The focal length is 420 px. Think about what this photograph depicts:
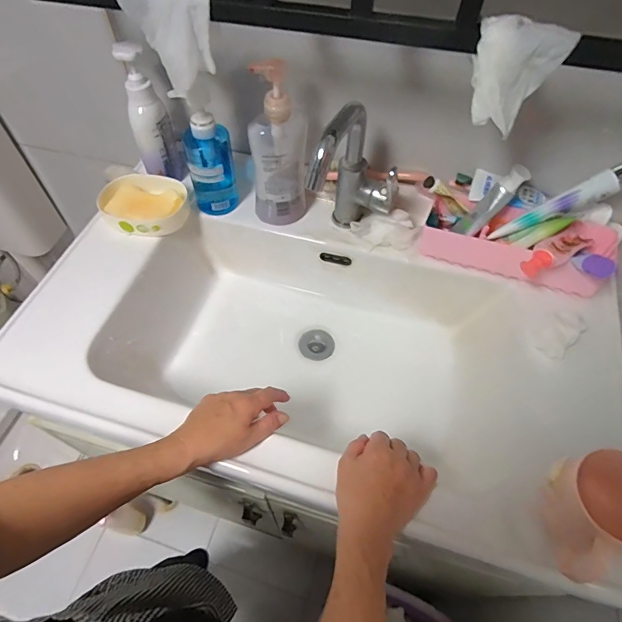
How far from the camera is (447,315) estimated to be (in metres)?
0.709

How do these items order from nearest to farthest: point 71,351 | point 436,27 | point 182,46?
point 436,27
point 182,46
point 71,351

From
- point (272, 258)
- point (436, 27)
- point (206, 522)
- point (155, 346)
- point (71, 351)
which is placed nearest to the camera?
point (436, 27)

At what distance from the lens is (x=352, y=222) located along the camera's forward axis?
674 millimetres

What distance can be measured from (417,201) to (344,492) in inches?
17.98

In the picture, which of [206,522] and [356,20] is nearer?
[356,20]

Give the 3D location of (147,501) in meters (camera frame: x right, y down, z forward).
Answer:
(-0.493, 0.574, 1.237)

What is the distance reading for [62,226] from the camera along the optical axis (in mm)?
1025

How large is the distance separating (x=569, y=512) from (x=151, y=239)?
634 millimetres

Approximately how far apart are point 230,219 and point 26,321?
0.340 metres

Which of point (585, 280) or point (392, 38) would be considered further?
point (585, 280)

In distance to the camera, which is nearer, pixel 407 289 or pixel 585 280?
pixel 585 280

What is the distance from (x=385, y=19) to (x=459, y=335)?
46.8 centimetres

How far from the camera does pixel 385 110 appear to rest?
0.606m

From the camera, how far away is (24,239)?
1.016 m

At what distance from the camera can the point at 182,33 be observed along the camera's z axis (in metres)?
0.477

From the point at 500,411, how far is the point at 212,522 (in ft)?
3.155

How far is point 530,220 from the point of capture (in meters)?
0.581

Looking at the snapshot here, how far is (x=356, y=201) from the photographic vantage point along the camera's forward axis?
25.97 inches

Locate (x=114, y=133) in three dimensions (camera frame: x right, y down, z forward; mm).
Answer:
(-449, -403, 962)

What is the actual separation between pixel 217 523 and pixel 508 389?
0.967 meters

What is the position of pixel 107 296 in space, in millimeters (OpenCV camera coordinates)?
(-292, -20, 596)

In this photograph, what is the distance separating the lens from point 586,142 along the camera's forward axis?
590 mm
